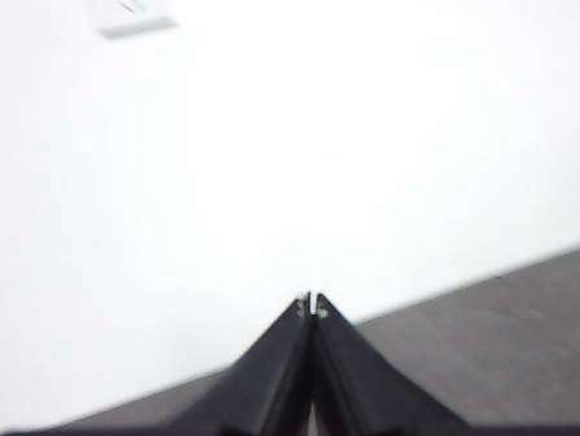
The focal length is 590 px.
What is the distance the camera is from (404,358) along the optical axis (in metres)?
0.782

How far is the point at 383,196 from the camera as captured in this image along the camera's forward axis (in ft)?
2.821

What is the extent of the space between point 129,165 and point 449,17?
0.470 meters

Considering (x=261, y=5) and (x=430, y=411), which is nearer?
(x=430, y=411)

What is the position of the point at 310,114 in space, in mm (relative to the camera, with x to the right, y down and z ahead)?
(28, -139, 784)

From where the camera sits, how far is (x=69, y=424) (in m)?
0.809

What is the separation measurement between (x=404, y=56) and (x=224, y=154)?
280 mm

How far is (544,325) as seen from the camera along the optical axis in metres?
0.785

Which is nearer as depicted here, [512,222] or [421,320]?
[421,320]

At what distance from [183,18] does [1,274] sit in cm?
37.5

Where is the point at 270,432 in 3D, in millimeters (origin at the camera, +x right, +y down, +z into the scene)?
(-3, 29, 83)

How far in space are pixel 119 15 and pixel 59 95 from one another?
0.116 metres

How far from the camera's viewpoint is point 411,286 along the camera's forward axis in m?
0.935

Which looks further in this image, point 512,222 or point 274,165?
point 512,222

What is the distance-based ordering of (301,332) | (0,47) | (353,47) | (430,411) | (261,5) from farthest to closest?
(353,47) > (261,5) > (0,47) > (301,332) > (430,411)

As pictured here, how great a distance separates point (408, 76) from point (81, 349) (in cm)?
56.9

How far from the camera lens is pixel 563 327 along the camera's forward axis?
0.773 meters

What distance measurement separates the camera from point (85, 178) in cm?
72.4

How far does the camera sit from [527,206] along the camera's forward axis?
0.944 meters

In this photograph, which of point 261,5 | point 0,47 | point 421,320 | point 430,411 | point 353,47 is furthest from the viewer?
point 421,320

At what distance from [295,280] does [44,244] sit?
335 mm

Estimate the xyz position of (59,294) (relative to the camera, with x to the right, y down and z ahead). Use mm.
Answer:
(-288, 95, 758)

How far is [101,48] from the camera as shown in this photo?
2.249 feet
